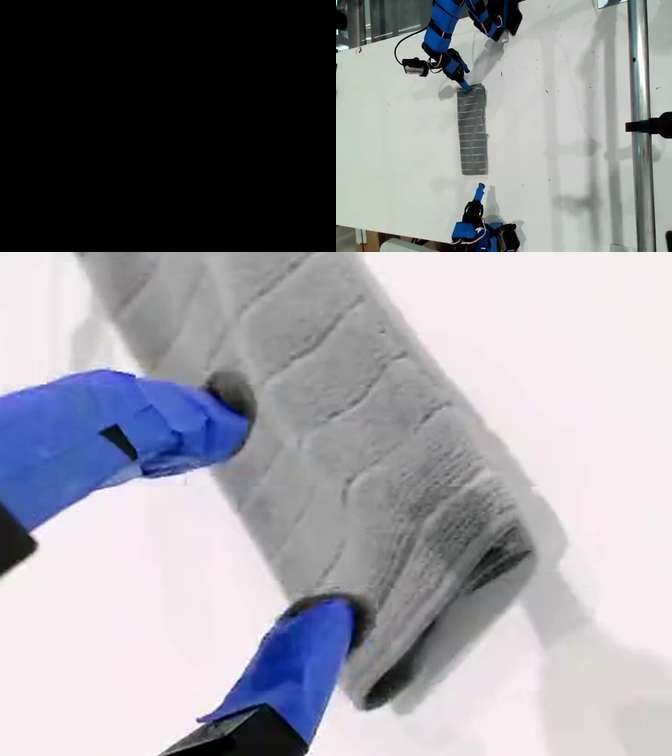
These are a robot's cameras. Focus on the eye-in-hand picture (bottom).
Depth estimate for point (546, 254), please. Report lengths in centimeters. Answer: 19.4cm
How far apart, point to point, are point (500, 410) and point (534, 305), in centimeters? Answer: 3.0cm
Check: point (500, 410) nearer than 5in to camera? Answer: no
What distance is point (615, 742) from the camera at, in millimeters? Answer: 185mm
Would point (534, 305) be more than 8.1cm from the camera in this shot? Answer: yes
